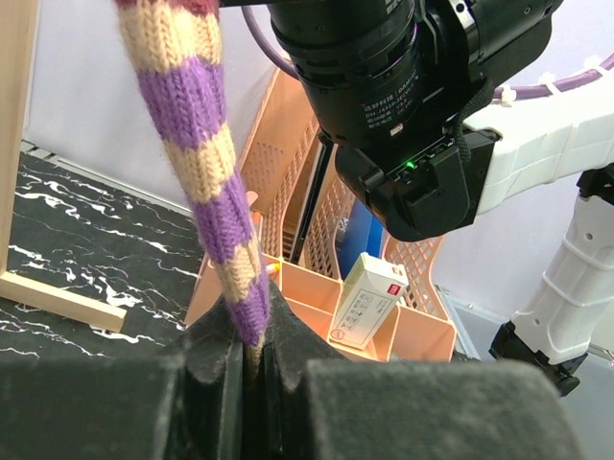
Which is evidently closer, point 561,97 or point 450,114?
point 450,114

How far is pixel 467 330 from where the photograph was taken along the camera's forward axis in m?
0.762

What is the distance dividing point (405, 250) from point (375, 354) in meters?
0.244

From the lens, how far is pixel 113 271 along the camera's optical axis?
1.574 ft

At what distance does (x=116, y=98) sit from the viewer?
65.3 centimetres

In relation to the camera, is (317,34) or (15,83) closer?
(317,34)

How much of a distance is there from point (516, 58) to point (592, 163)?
121 millimetres

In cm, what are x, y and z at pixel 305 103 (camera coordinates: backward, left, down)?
(-66.3, 0.4, -20.0)

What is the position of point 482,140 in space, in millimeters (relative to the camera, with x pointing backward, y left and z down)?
(-236, -94, -49)

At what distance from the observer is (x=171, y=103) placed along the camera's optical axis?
0.059 meters

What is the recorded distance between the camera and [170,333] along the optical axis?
0.443 m

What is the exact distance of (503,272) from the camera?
0.839 meters

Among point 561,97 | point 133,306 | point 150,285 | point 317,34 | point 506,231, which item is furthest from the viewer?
point 506,231

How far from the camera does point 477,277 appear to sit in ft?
2.769

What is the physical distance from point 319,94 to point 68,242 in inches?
16.84

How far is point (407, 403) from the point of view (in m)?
0.032

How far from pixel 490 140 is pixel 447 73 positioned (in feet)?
0.157
